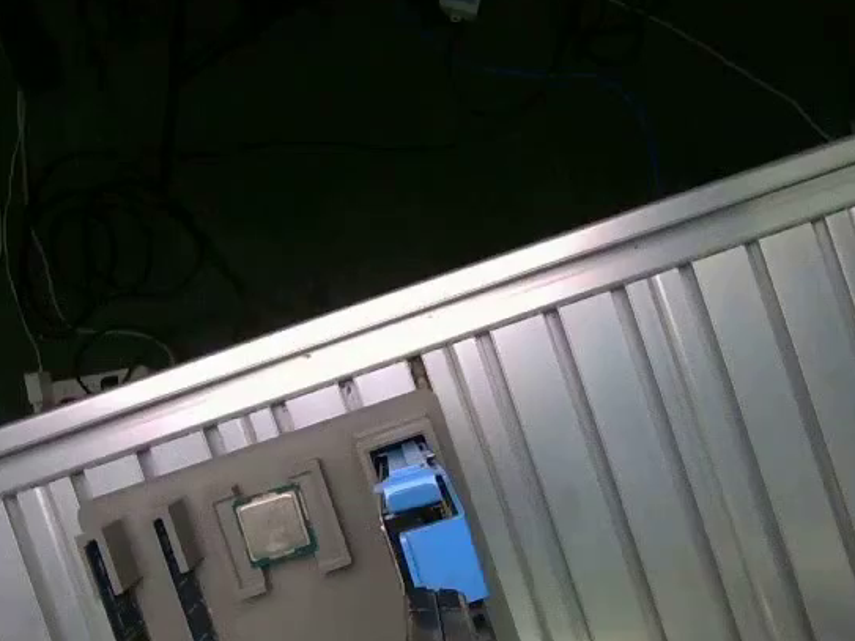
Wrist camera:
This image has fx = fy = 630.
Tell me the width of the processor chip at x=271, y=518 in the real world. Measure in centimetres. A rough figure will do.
3
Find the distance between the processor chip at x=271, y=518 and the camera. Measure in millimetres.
329
